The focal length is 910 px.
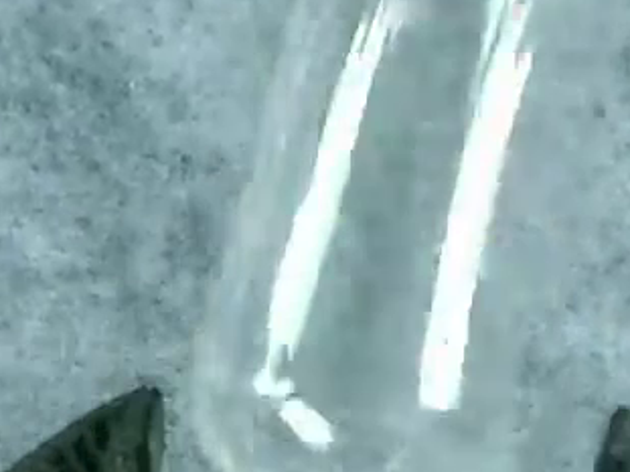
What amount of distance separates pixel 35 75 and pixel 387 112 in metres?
0.059

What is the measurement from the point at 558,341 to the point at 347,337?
36 mm

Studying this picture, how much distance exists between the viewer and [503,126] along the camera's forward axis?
0.526 ft

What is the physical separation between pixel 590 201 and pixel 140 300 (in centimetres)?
7.9

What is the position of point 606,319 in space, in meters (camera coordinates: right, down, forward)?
(0.050, 0.014, 0.160)

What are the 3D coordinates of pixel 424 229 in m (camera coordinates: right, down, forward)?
(0.018, -0.001, 0.156)

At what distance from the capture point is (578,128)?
0.163 meters

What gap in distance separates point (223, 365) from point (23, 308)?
0.109ft

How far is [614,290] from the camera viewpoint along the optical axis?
0.161m

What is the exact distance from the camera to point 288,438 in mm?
147

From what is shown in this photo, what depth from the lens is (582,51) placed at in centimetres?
16.5

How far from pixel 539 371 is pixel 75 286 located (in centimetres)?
7.8

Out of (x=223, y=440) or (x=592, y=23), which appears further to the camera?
(x=592, y=23)

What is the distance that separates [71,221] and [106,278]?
0.035 ft

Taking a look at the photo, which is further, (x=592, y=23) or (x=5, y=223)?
(x=592, y=23)

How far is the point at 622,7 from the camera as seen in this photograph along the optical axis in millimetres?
167

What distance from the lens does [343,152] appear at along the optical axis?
15.4 centimetres

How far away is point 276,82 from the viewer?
15.3cm

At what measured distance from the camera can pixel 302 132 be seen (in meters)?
0.153

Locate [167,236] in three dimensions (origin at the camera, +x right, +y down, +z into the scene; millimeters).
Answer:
(-24, 0, 147)

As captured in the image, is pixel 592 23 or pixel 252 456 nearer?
pixel 252 456
